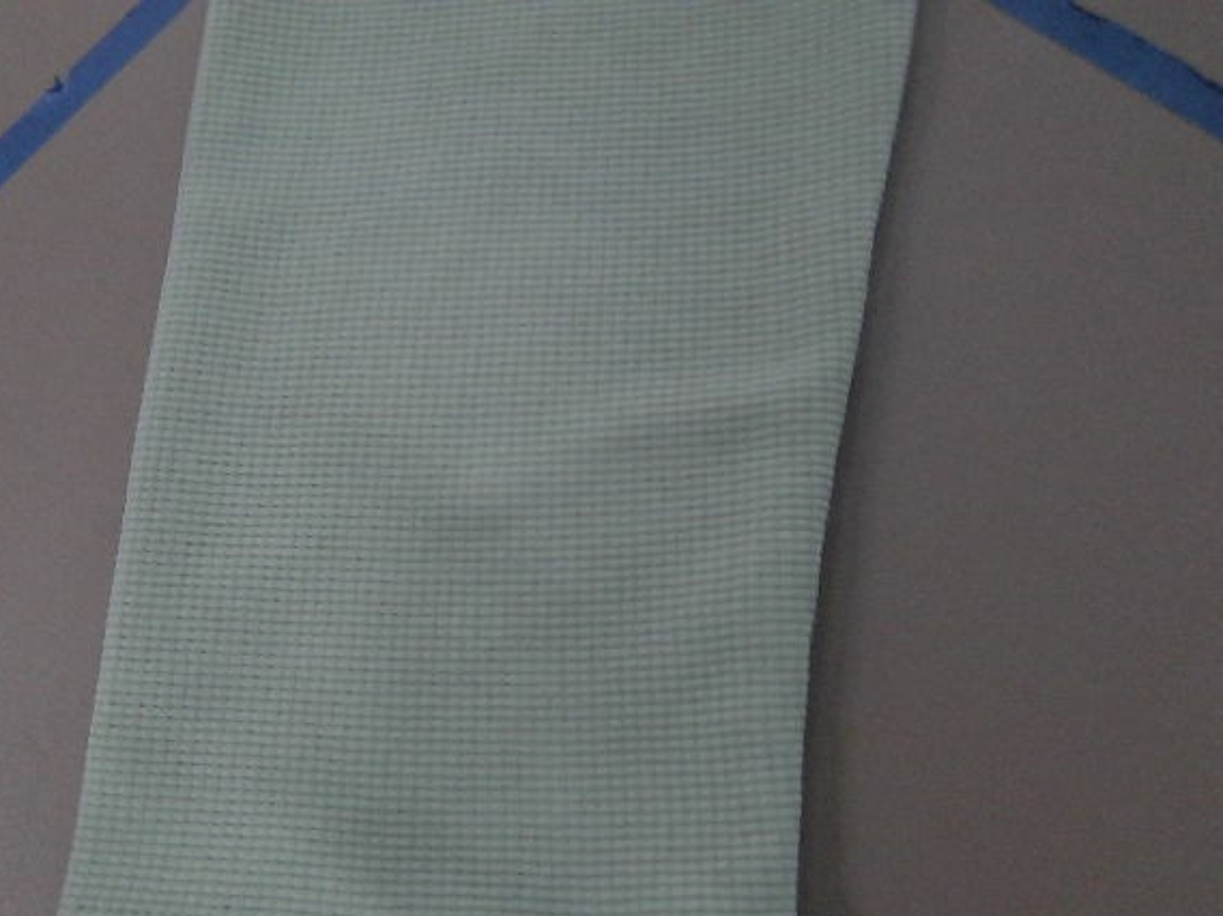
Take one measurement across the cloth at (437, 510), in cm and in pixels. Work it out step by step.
True span ≈ 12.7 cm
Endpoints: (133, 470), (817, 560)
Span in the image = √((817 − 133)² + (560 − 470)²) = 690 px
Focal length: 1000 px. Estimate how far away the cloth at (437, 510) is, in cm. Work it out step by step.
Distance = focal length × true span / span in the image = 1000 × 12.7 / 690 = 18.4 cm
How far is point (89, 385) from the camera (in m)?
0.199
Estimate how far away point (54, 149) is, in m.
0.214
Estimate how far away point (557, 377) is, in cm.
18.4
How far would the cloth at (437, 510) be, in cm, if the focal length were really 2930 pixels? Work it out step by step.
Distance = focal length × true span / span in the image = 2930 × 12.7 / 690 = 53.9 cm
